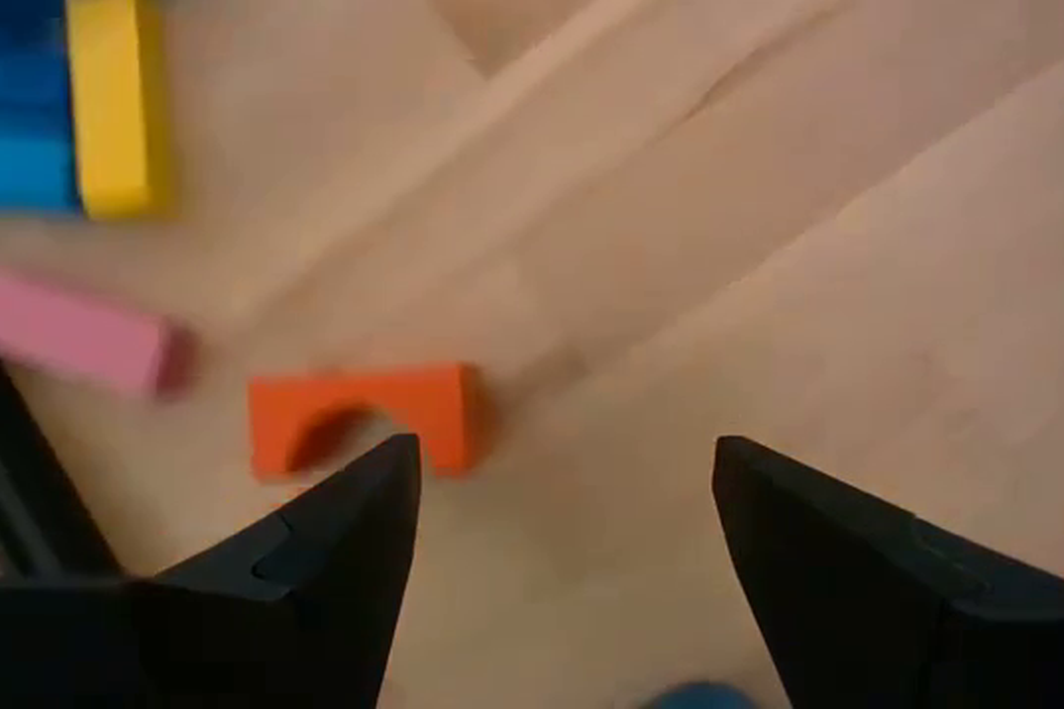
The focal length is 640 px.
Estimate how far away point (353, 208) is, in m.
0.204
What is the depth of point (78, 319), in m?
0.199
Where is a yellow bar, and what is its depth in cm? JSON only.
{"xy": [115, 105], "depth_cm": 20.0}
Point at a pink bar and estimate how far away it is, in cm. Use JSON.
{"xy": [62, 327], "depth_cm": 20.0}
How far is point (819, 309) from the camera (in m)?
0.183
